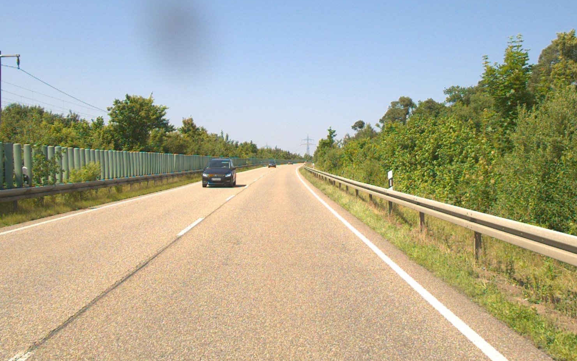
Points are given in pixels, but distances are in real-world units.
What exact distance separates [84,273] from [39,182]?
12.2 meters

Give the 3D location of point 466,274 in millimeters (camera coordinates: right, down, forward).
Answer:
(2425, 1216, 8570)

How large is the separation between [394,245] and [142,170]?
81.5 feet

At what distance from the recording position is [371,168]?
3980 centimetres

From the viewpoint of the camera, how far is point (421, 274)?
867 centimetres

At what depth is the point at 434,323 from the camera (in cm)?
613

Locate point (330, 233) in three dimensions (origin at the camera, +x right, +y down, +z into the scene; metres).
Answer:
(0.91, 1.08, 13.58)

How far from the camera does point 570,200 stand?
12.7 meters

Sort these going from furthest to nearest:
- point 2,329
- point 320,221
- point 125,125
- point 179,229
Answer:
point 125,125, point 320,221, point 179,229, point 2,329

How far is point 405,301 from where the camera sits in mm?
6964

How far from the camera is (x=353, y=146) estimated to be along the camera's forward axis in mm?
54814

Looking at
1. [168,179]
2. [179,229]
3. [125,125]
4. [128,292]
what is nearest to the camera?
[128,292]

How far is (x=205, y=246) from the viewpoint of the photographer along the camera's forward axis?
447 inches

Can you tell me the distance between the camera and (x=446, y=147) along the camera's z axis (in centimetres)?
2575

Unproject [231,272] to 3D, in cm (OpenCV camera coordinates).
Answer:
(-79, 120, 869)

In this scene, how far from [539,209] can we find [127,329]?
10809mm

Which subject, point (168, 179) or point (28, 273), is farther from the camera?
point (168, 179)

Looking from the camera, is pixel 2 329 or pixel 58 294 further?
pixel 58 294

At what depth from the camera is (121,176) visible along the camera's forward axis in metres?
29.7

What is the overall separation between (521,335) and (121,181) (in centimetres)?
2499

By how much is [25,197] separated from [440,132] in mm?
17747

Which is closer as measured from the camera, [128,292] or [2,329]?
[2,329]

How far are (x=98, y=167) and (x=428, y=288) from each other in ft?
63.0
